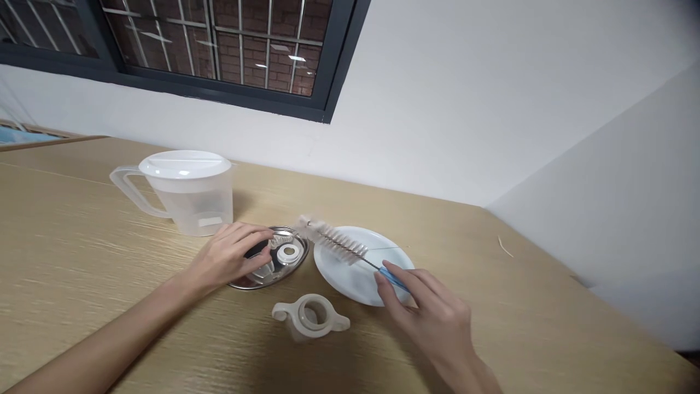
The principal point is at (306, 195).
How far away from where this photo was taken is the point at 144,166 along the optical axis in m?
0.264

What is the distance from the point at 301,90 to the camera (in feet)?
4.068

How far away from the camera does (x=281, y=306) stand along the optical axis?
22.0 cm

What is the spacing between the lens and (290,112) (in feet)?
2.125

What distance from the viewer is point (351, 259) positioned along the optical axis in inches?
9.90

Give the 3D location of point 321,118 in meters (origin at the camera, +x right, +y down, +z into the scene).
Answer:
(0.056, -0.391, 0.646)

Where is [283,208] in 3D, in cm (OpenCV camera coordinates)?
(-7.2, 4.9, 52.2)

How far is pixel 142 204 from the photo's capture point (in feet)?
1.058

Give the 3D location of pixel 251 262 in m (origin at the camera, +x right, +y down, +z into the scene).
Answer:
(-0.082, 0.131, 0.254)

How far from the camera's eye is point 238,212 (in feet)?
1.586

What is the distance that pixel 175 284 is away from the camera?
0.727 ft

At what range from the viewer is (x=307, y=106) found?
631mm
